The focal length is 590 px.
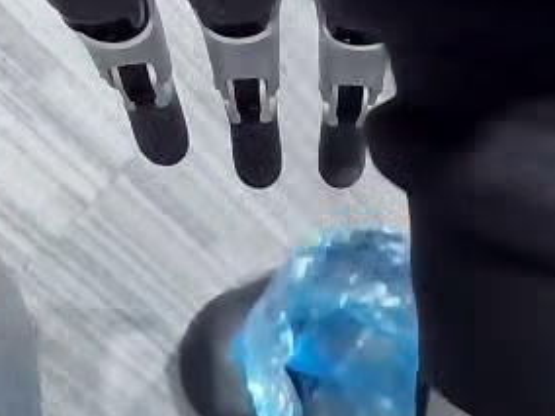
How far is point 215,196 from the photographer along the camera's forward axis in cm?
65.6

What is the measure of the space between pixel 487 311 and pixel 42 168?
0.58m

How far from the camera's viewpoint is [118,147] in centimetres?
62.2

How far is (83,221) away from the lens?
594 millimetres

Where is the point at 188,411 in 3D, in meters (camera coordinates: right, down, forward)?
(-0.090, 0.207, 0.602)

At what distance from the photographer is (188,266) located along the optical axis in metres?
0.63

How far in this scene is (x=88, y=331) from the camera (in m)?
0.58

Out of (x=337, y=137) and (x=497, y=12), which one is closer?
(x=497, y=12)

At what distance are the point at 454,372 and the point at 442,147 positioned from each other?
0.091ft

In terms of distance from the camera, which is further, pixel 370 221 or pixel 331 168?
pixel 370 221

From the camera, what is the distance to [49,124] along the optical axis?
1.961 ft

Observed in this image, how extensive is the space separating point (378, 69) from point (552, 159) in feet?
0.24

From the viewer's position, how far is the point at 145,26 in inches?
5.11

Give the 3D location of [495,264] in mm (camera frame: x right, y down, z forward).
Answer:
(22, 6, 58)

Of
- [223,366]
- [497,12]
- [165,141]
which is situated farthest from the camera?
[223,366]

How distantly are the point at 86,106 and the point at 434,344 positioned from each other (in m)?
0.59

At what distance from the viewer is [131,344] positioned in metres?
0.59

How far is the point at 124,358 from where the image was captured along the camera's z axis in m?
0.58

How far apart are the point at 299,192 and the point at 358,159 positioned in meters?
0.54

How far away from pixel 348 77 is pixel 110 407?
1.707 feet

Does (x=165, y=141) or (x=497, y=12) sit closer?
(x=497, y=12)

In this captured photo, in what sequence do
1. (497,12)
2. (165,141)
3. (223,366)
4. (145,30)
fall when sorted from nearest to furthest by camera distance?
(497,12), (145,30), (165,141), (223,366)

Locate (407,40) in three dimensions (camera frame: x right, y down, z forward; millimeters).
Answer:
(13, -17, 61)
